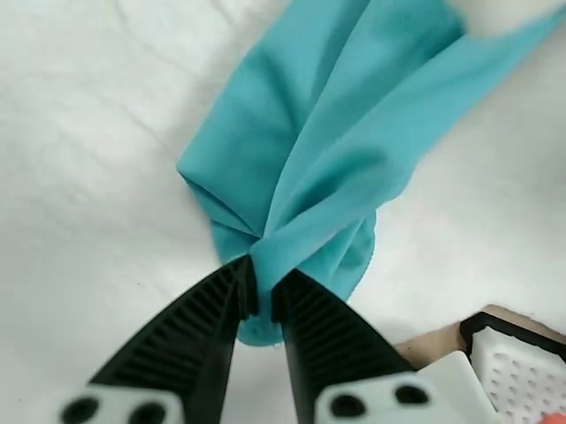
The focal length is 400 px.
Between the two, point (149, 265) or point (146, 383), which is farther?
point (149, 265)

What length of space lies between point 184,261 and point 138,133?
2.70 inches

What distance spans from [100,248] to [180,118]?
0.084 metres

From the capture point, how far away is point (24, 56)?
177 millimetres

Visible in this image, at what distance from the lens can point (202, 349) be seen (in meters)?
0.090

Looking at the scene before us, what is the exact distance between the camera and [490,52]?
0.154 metres

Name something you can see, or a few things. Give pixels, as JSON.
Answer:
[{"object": "teal shirt", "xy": [318, 150]}]

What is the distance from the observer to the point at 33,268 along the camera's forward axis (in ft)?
0.715

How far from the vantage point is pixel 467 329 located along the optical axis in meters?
0.217

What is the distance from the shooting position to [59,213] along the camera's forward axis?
0.672 feet

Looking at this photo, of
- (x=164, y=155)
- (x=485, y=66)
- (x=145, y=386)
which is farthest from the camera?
(x=164, y=155)

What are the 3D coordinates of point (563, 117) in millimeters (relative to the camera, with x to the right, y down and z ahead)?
(123, -41, 174)

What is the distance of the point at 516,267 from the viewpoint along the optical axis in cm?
20.1

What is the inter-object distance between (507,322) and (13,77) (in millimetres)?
272

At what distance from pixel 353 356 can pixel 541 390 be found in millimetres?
185

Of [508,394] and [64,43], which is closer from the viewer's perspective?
[64,43]

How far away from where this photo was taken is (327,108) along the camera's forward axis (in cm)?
15.6

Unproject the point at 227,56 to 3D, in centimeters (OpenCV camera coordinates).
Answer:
(-2.3, -6.7, 17.2)
